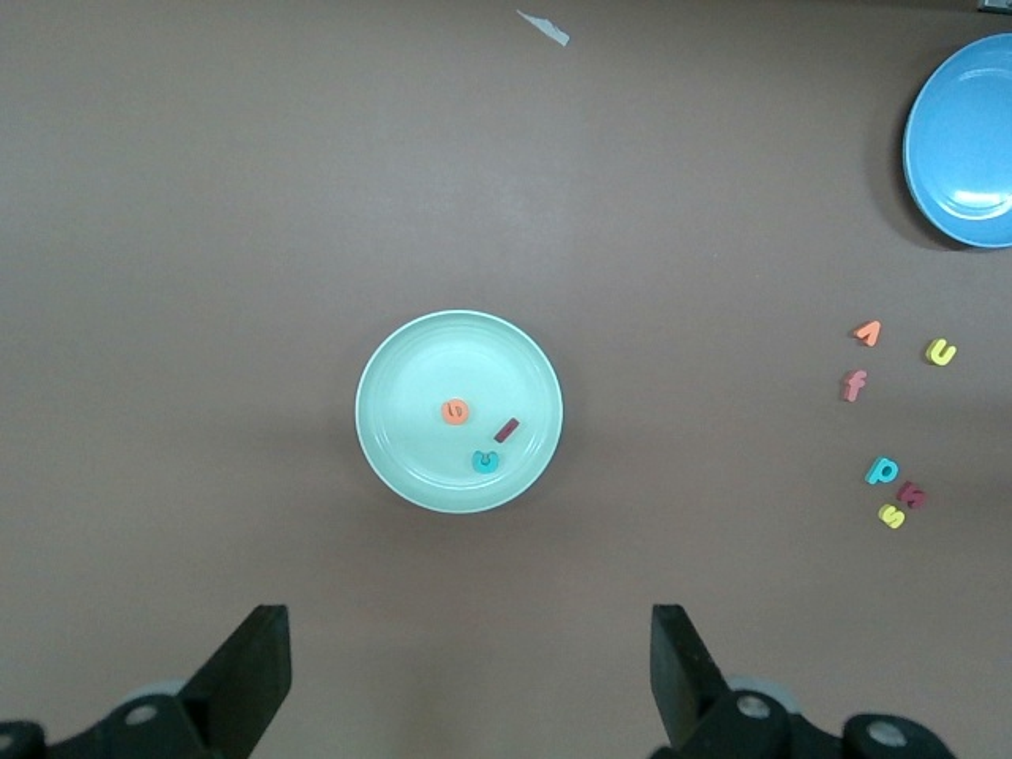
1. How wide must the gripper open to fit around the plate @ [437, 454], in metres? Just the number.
0.197
